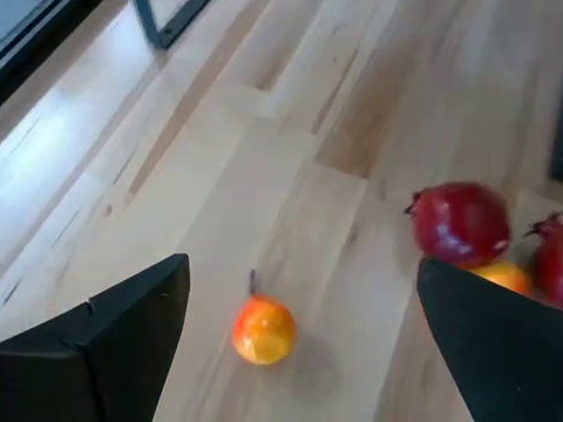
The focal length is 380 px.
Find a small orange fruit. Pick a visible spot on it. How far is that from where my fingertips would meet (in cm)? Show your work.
Where the fingertips would meet: at (306, 280), depth ≈ 11.0 cm
Small orange fruit: at (263, 331), depth ≈ 17.8 cm
Ahead = object depth - fingertip depth = 17.8 - 11.0 = 6.8 cm
Right of the fingertips ≈ -1.4 cm
Down from the fingertips ≈ 3.6 cm
Distance = √(ahead² + right² + down²) = √(6.8² + (-1.4)² + 3.6²) = 7.8 cm
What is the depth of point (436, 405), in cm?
18.4
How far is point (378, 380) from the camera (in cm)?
19.0
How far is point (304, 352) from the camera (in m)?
0.20
